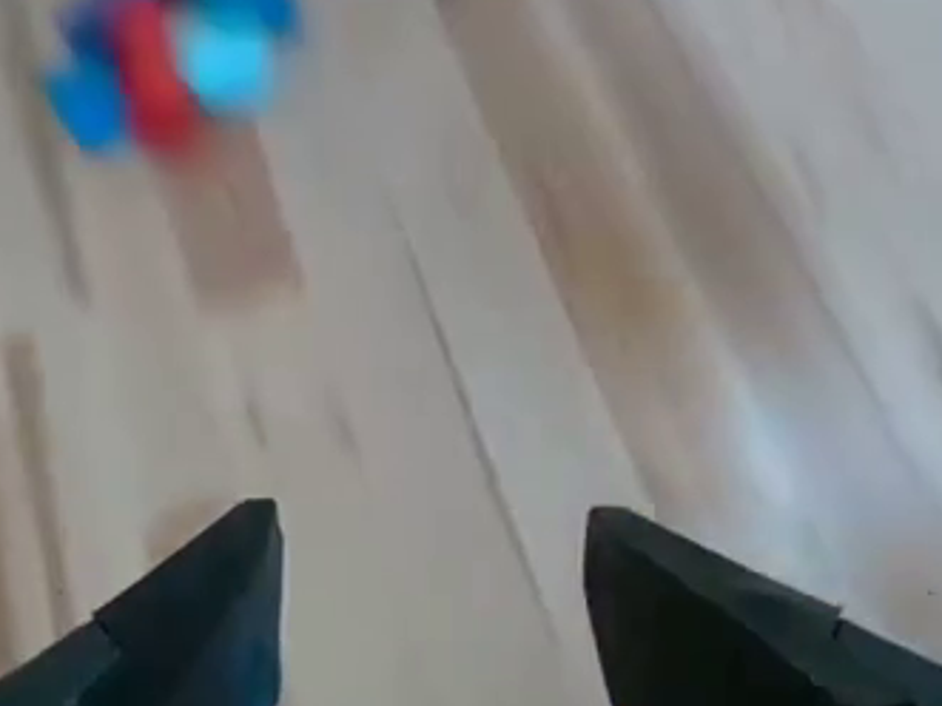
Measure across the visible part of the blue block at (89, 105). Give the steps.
Real size ≈ 3.7 cm
Edge pixels: (74, 66), (107, 148)
Size in pixels = √((107 - 74)² + (148 - 66)²) = 88 px
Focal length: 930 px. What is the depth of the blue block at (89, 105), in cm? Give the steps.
Depth = focal length × real size / size in pixels = 930 × 3.7 / 88 = 39.1 cm
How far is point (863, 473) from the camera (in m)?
0.287
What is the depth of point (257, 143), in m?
0.387
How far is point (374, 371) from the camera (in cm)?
34.3
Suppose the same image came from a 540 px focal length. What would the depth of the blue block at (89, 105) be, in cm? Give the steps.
Depth = focal length × real size / size in pixels = 540 × 3.7 / 88 = 22.7 cm
